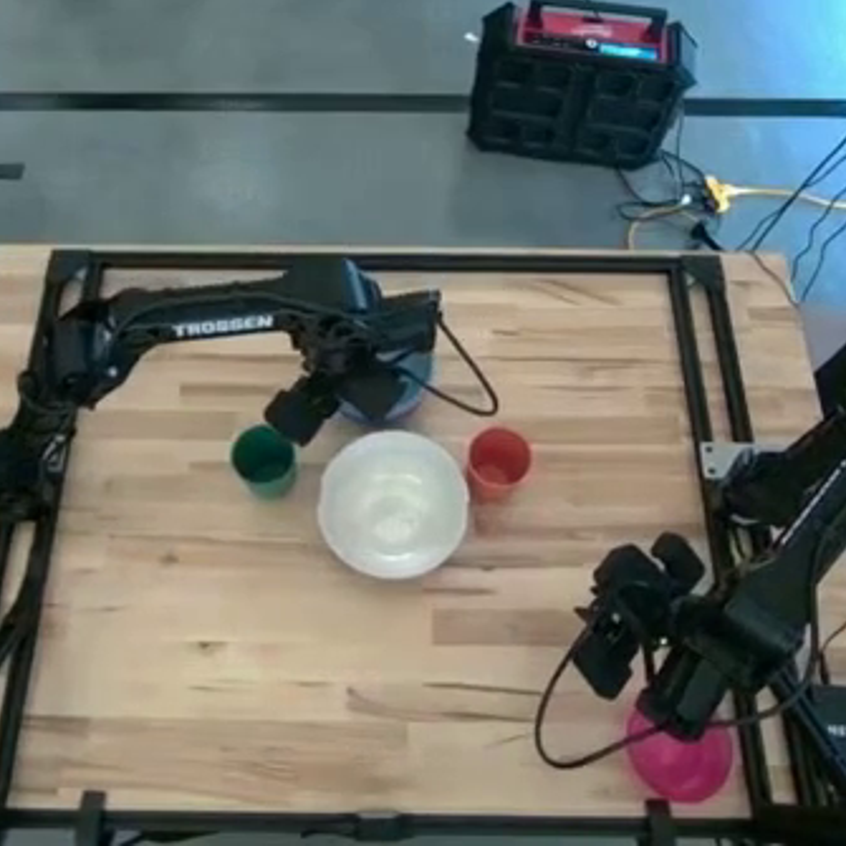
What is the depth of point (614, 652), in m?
0.80
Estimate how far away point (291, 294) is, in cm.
74.9
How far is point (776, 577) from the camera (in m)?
0.67
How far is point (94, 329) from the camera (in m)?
0.76
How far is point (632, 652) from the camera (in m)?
0.83
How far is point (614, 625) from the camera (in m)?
0.82
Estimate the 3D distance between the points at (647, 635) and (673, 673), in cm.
8.3
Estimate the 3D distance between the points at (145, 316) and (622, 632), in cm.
56.4
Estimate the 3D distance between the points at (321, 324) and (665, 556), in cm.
43.8
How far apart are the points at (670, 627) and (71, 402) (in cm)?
60.4
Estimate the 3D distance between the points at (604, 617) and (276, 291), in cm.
47.4
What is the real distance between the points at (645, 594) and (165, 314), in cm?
53.0
